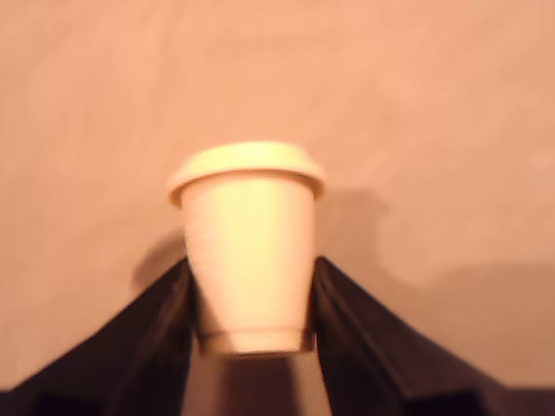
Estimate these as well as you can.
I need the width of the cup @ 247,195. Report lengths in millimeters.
My estimate is 27 millimetres.
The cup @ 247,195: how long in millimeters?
42 millimetres end to end.
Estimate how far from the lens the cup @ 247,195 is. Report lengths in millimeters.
Estimated at 120 millimetres.
